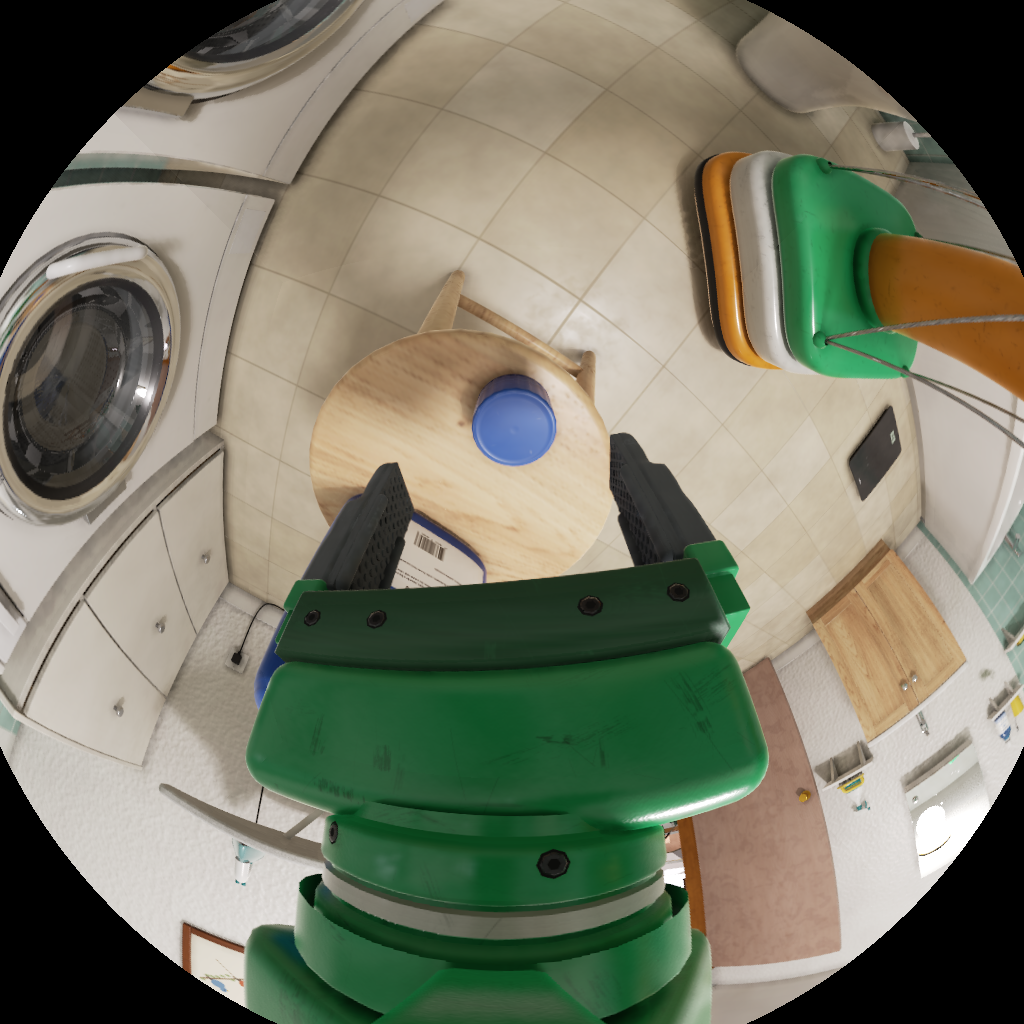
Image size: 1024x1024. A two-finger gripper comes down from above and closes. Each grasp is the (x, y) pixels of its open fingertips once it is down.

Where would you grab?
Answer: [[462, 413], [566, 412]]

